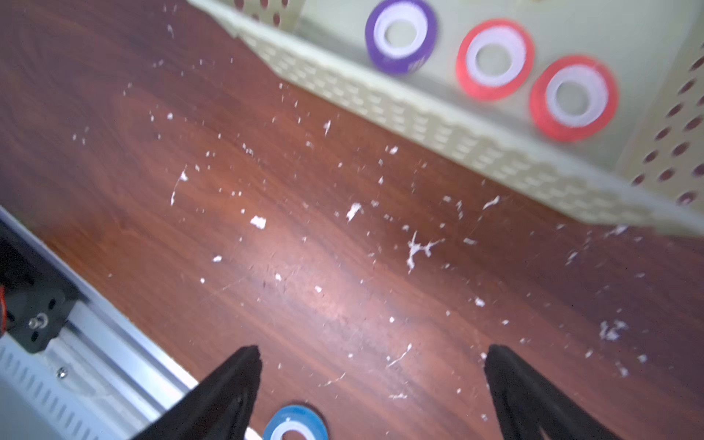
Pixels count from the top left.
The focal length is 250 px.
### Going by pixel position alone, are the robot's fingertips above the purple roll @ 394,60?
no

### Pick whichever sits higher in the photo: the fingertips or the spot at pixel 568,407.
the fingertips

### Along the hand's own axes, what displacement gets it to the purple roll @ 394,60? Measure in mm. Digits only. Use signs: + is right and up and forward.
(25, 108, 169)

